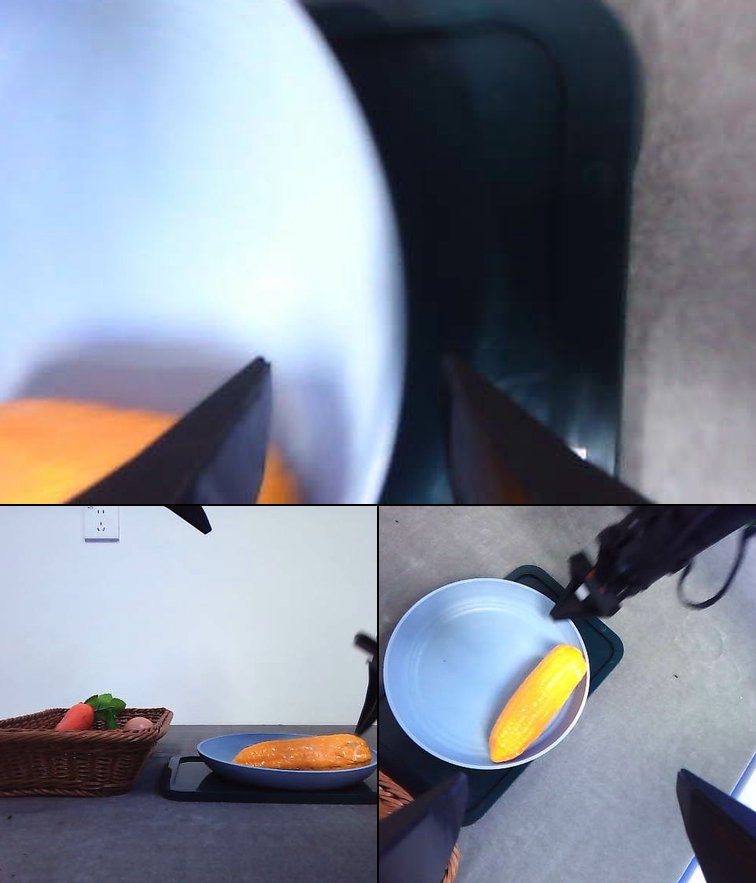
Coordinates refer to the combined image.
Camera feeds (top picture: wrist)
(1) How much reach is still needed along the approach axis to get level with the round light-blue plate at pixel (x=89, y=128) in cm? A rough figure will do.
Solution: 10cm
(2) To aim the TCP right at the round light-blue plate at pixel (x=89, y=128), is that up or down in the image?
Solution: Up
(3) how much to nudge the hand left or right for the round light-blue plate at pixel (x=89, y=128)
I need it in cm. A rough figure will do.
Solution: Left: 8cm
